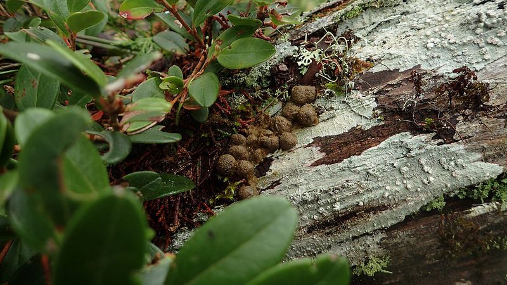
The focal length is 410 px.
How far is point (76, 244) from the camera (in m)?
0.070
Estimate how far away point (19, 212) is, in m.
0.073
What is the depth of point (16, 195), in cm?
7.4
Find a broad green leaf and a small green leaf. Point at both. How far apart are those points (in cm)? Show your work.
Broad green leaf: at (51, 159), depth ≈ 7.0 cm
Small green leaf: at (246, 53), depth ≈ 13.3 cm
Offset in the image plane ≈ 4.5 cm
Depth offset = 13.3 − 7.0 = 6.3 cm
Straight-line distance = √(offset in the image plane² + depth offset²) = √(4.5² + 6.3²) = 7.7 cm
